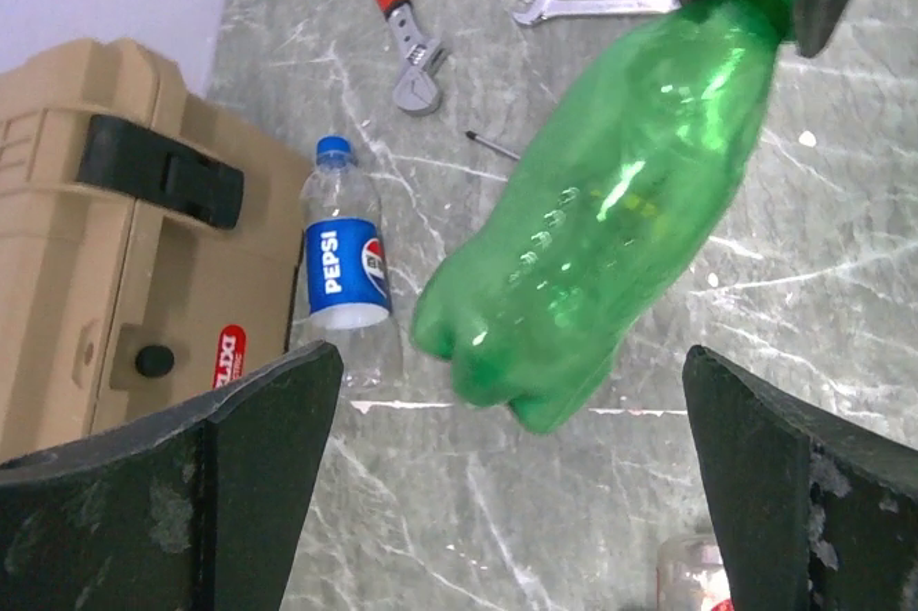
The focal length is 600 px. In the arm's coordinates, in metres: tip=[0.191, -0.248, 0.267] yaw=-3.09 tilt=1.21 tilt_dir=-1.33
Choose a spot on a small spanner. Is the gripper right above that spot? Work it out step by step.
Small spanner: pixel (537, 7)
Going straight down, the gripper lands at: (523, 357)
Gap right in the image ≈ -0.113 m (measured in the arm's xy plane; from this camera angle, the point appears right of the landing spot)
Gap up in the image ≈ 0.329 m
Image right, in the arm's axes = (cos(yaw), sin(yaw)) = (cos(-3.09), sin(-3.09)) = (-0.999, -0.052)
Image up, in the arm's axes = (-sin(yaw), cos(yaw)) = (0.052, -0.999)
Move = gap right × image right + gap up × image up = -0.113 × (-0.999, -0.052) + 0.329 × (0.052, -0.999) = (0.130, -0.323) m
Goal = tip + move = (0.191, -0.248) + (0.130, -0.323) = (0.321, -0.571) m
Length of the move = √(0.130² + (-0.323)²) = 0.348 m
Lined up (within 0.02 m)? 0.348 ≥ 0.02, so no
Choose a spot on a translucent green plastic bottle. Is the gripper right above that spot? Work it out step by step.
Translucent green plastic bottle: pixel (627, 177)
Going straight down, the gripper lands at: (523, 357)
Gap right in the image ≈ 0.030 m
Gap up in the image ≈ 0.044 m
Image right, in the arm's axes = (cos(yaw), sin(yaw)) = (cos(-3.09), sin(-3.09)) = (-0.999, -0.052)
Image up, in the arm's axes = (-sin(yaw), cos(yaw)) = (0.052, -0.999)
Move = gap right × image right + gap up × image up = 0.030 × (-0.999, -0.052) + 0.044 × (0.052, -0.999) = (-0.028, -0.046) m
Goal = tip + move = (0.191, -0.248) + (-0.028, -0.046) = (0.163, -0.294) m
Length of the move = √((-0.028)² + (-0.046)²) = 0.054 m
Lined up (within 0.02 m)? 0.054 ≥ 0.02, so no
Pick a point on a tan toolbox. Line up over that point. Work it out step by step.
Tan toolbox: pixel (127, 255)
Going straight down, the gripper lands at: (523, 357)
Gap right in the image ≈ -0.330 m
Gap up in the image ≈ 0.096 m
Image right, in the arm's axes = (cos(yaw), sin(yaw)) = (cos(-3.09), sin(-3.09)) = (-0.999, -0.052)
Image up, in the arm's axes = (-sin(yaw), cos(yaw)) = (0.052, -0.999)
Move = gap right × image right + gap up × image up = -0.330 × (-0.999, -0.052) + 0.096 × (0.052, -0.999) = (0.335, -0.079) m
Goal = tip + move = (0.191, -0.248) + (0.335, -0.079) = (0.526, -0.327) m
Length of the move = √(0.335² + (-0.079)²) = 0.344 m
Lined up before the move (within 0.02 m)? 0.344 ≥ 0.02, so no
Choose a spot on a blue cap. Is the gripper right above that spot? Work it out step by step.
Blue cap: pixel (334, 142)
Going straight down, the gripper lands at: (523, 357)
Gap right in the image ≈ -0.302 m
Gap up in the image ≈ 0.240 m
Image right, in the arm's axes = (cos(yaw), sin(yaw)) = (cos(-3.09), sin(-3.09)) = (-0.999, -0.052)
Image up, in the arm's axes = (-sin(yaw), cos(yaw)) = (0.052, -0.999)
Move = gap right × image right + gap up × image up = -0.302 × (-0.999, -0.052) + 0.240 × (0.052, -0.999) = (0.314, -0.224) m
Goal = tip + move = (0.191, -0.248) + (0.314, -0.224) = (0.505, -0.472) m
Length of the move = √(0.314² + (-0.224)²) = 0.386 m
Lined up (within 0.02 m)? 0.386 ≥ 0.02, so no
